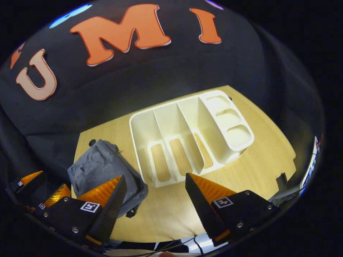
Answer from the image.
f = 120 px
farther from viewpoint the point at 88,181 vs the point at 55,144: the point at 55,144
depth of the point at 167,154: 43.6 cm
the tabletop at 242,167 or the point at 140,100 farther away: the point at 140,100
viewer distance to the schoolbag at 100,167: 36.2 cm
